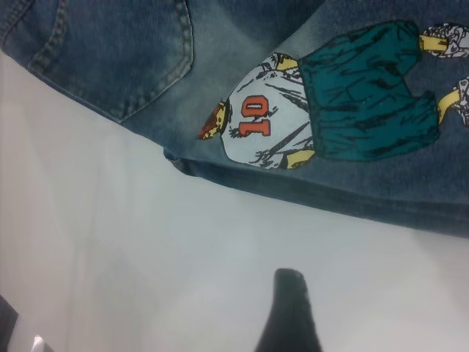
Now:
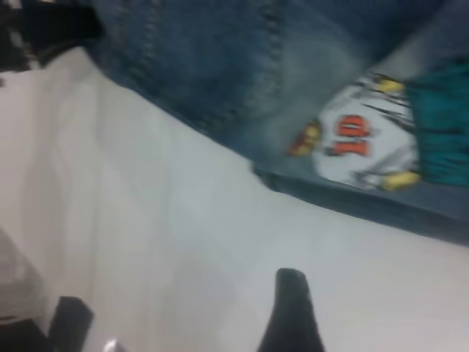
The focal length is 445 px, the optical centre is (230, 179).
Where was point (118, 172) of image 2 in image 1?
[34, 155]
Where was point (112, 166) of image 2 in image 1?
[27, 148]
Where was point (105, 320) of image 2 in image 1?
[23, 311]
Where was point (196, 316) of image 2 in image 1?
[118, 302]
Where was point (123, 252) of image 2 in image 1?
[41, 239]
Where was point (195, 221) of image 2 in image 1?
[116, 205]
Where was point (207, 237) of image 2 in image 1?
[128, 221]
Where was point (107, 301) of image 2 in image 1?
[25, 291]
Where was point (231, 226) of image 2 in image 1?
[153, 209]
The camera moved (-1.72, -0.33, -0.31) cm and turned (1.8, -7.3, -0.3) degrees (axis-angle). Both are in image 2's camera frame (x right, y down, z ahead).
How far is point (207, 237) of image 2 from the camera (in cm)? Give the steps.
Same point in image 1: (128, 221)
Lens distortion: small
Without the rotation = (128, 221) rotated by (-1.8, 7.3, 0.3) degrees = (186, 234)
Parallax in x = 186 - 207 = -21 px
Pixels from centre = 186 - 230 = -44 px
Depth = (focal length * move right - pixels from centre * move ahead) / parallax = (445 * (-1.72) - (-44) * (-0.31)) / (-21) = (-765.4 - 13.64) / (-21) = -779.04 / (-21) = 37.1 cm
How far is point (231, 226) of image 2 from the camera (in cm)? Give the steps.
Same point in image 1: (153, 209)
Lens distortion: small
Without the rotation = (153, 209) rotated by (-1.8, 7.3, 0.3) degrees = (210, 222)
Parallax in x = 210 - 231 = -21 px
Pixels from centre = 210 - 230 = -20 px
Depth = (focal length * move right - pixels from centre * move ahead) / parallax = (445 * (-1.72) - (-20) * (-0.31)) / (-21) = (-765.4 - 6.2) / (-21) = -771.6 / (-21) = 36.7 cm
